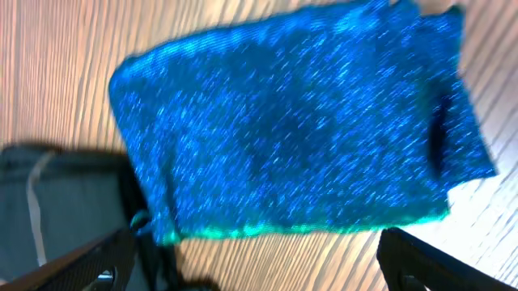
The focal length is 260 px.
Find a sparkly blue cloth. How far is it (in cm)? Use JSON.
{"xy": [299, 128], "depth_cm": 19.7}
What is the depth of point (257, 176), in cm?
21.1
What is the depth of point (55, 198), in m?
0.246
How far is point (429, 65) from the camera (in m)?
0.172
